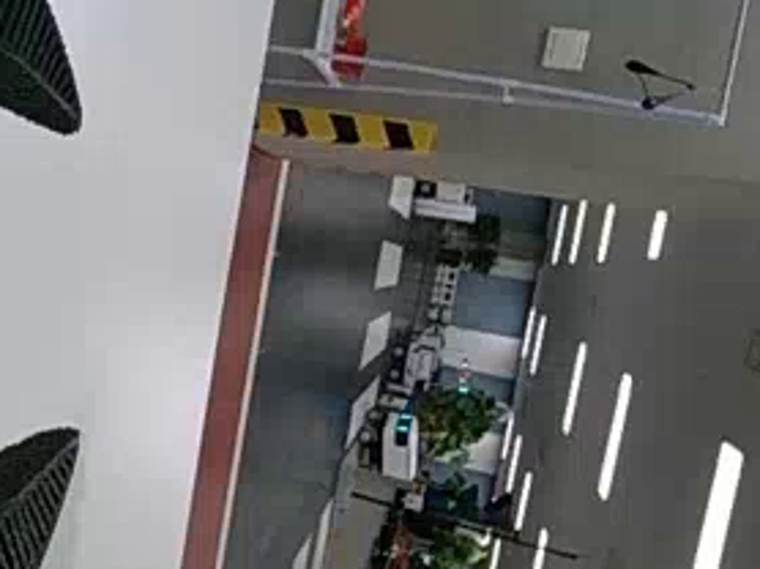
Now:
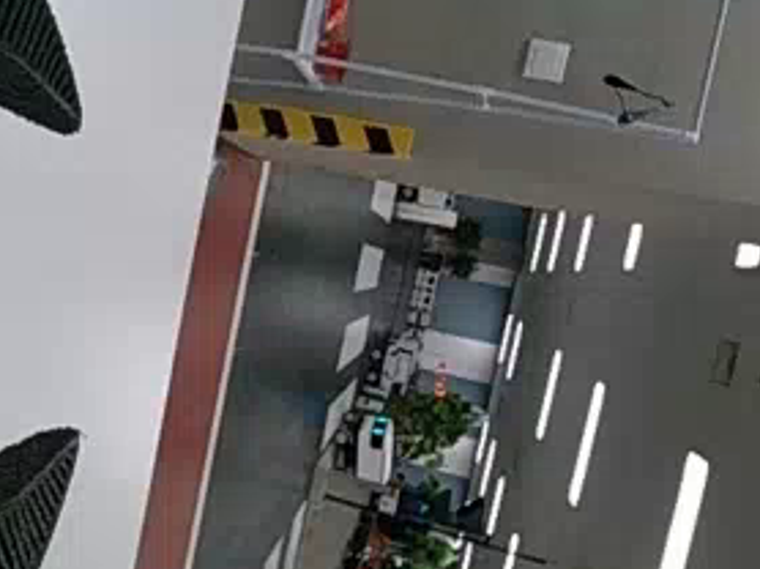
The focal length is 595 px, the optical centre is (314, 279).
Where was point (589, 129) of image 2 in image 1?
[611, 117]
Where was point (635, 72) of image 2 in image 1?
[657, 56]
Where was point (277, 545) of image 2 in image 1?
[305, 545]
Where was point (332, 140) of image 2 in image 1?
[351, 138]
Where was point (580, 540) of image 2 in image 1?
[611, 534]
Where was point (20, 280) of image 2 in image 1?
[76, 277]
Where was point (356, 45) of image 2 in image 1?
[370, 41]
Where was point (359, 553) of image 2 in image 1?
[386, 551]
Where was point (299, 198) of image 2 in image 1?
[318, 196]
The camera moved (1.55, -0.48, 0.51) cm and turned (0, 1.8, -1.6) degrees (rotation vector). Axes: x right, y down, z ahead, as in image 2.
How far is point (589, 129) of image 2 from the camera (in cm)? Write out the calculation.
In image 1: (611, 117)
Lens distortion: small
With the camera's turn undone = (611, 117) rotated by (0, -1.8, 1.6) degrees = (592, 127)
Parallax in x = 592 - 589 = 3 px, too small to triangulate
Estimated depth ≈ 183.8 cm
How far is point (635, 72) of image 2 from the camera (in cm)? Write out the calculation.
In image 1: (657, 56)
Lens distortion: small
With the camera's turn undone = (657, 56) rotated by (0, -1.8, 1.6) degrees = (638, 69)
Parallax in x = 638 - 635 = 3 px, too small to triangulate
Estimated depth ≈ 180.5 cm
